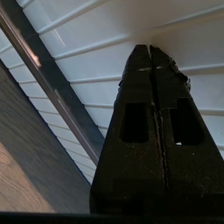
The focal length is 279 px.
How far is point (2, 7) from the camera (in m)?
0.191
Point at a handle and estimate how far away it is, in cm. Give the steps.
Location: (19, 32)
Opposite edges: (9, 39), (31, 24)
Span in the image = √((31 − 9)² + (39 − 24)²) = 27 px
Real span ≈ 1.9 cm
Depth = focal length × real span / span in the image = 279 × 1.9 / 27 = 19.6 cm
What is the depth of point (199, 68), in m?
0.113
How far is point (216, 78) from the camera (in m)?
0.110
